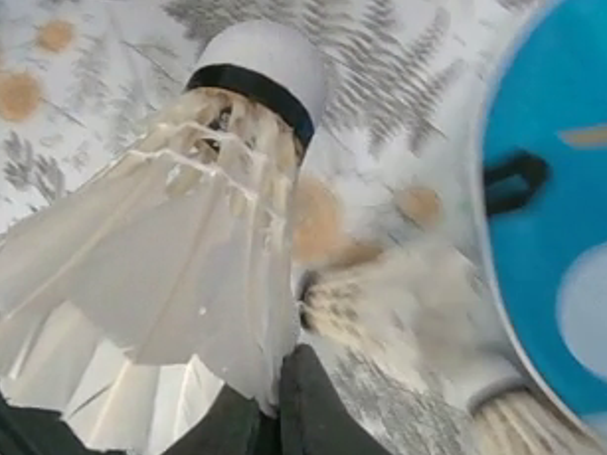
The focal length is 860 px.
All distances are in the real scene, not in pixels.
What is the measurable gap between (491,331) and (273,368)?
0.261 meters

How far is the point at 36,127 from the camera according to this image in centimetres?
45.3

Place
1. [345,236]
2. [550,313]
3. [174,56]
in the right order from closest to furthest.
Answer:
[550,313] < [345,236] < [174,56]

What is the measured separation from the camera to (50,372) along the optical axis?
0.127m

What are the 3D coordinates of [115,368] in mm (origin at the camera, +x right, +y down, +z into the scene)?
(-29, 22, 131)

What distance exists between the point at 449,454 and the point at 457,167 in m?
0.127

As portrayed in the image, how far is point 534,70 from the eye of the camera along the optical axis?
0.370 metres

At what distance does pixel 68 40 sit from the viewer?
460 millimetres

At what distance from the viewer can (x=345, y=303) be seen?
353 millimetres

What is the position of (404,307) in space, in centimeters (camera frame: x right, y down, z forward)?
(4.0, 3.2, 34.1)

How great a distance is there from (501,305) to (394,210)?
0.229ft

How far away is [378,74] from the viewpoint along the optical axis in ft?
1.347

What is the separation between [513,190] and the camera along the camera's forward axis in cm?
35.6

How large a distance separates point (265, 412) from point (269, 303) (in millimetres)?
28

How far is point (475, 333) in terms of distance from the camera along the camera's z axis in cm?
37.1

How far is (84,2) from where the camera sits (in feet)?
1.517

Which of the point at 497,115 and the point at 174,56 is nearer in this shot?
the point at 497,115

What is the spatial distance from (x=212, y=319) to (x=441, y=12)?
0.315 meters

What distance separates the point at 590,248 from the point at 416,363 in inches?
3.47

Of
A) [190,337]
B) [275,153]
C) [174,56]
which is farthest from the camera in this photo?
[174,56]

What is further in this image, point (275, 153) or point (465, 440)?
point (465, 440)

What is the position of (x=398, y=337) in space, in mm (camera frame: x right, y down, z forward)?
(37, 43, 336)

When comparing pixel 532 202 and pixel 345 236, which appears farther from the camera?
pixel 345 236
